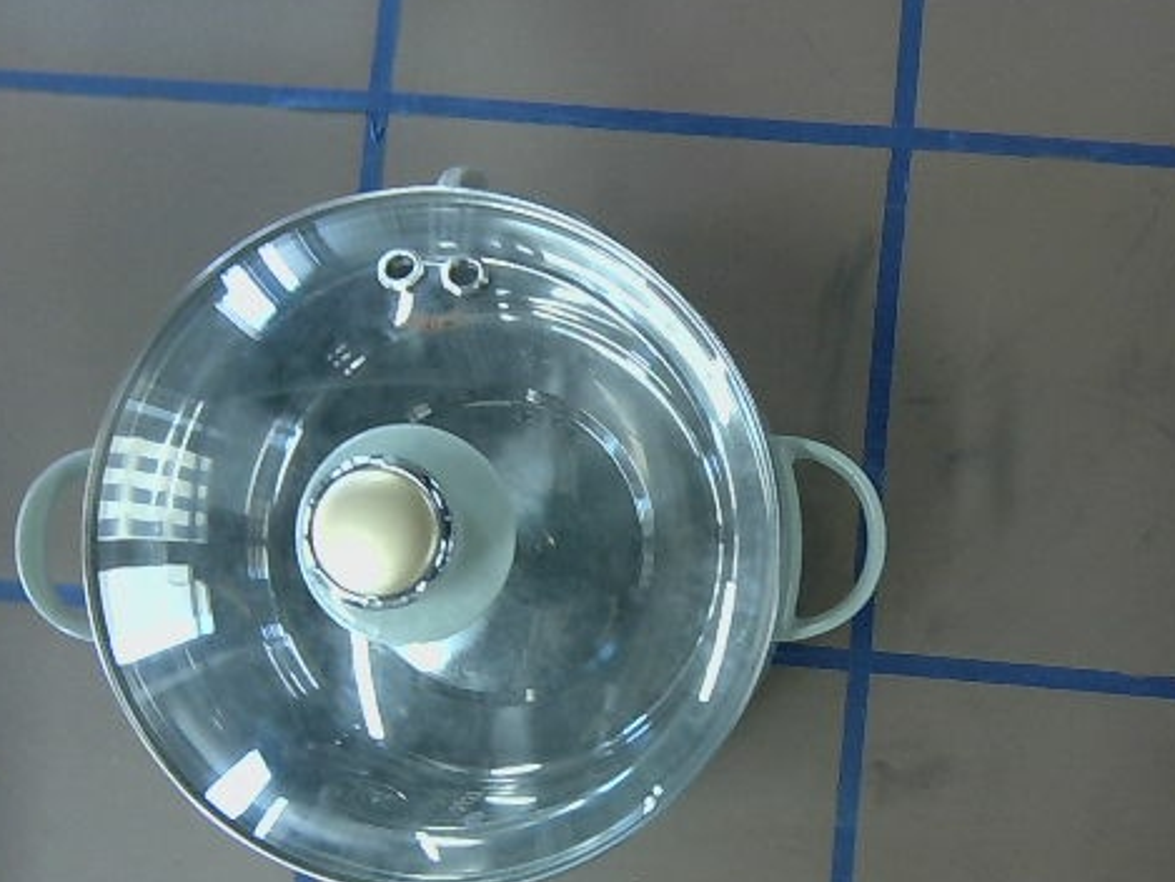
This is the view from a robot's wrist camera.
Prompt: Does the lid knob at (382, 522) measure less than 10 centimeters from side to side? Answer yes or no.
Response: Yes

